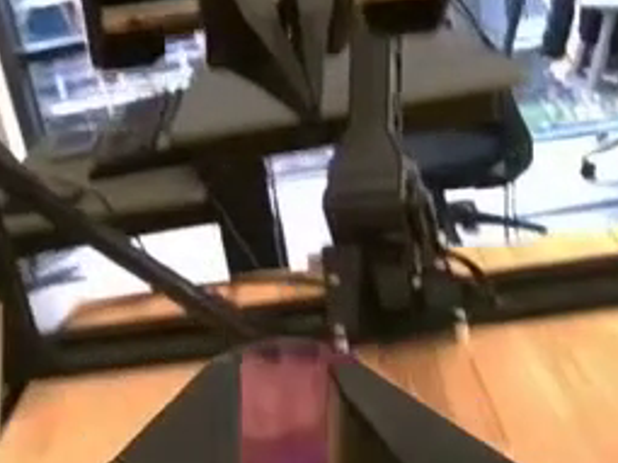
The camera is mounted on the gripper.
In this image, the depth of pixel column 430, row 98 is roughly 1.000 meters.
In this image, the depth of pixel column 117, row 127 is roughly 1.316 meters.
In this image, the depth of pixel column 372, row 178 is roughly 0.680 meters.
In this image, the depth of pixel column 255, row 98 is roughly 1.106 meters.
In this image, the depth of pixel column 144, row 449 is roughly 0.074 meters.
In this image, the depth of pixel column 190, row 204 is roughly 1.038 meters.
The straight-line distance between pixel column 190, row 204 and pixel column 255, row 98 is 0.185 meters.
A string stretched from pixel column 117, row 127 to pixel column 430, row 98 would measure 0.569 meters.
